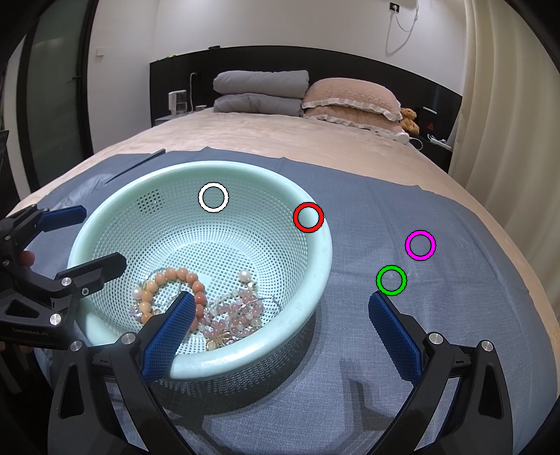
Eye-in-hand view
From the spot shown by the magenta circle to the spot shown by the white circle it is 28.5cm.
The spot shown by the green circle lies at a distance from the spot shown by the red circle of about 13.3cm.
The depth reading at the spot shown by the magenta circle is 26.5cm.
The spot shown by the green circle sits 21.6cm from the camera.
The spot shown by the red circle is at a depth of 16.3cm.
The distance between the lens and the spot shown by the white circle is 22.3cm.
